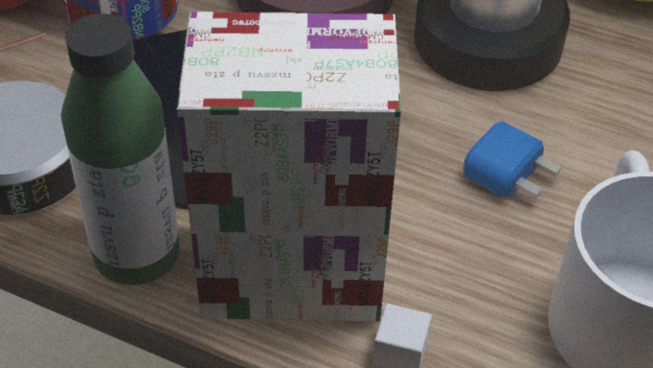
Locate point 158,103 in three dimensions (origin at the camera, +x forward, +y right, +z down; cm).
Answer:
(52.9, -8.2, -4.0)

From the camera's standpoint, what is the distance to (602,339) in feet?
1.752

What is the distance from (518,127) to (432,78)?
0.223ft

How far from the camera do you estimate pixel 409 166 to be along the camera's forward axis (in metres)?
0.659

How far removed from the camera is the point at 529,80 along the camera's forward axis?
70.0 centimetres

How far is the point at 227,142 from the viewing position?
480 millimetres

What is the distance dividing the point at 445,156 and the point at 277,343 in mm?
169

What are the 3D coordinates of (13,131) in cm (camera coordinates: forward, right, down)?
(62.4, -18.1, -3.0)

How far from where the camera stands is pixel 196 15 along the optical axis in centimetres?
50.6

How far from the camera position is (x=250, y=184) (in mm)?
501

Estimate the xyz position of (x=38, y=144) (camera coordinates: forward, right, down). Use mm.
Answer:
(617, -164, -23)

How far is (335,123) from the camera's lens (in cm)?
47.1

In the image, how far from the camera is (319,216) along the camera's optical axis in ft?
1.698

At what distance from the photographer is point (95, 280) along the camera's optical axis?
1.959ft
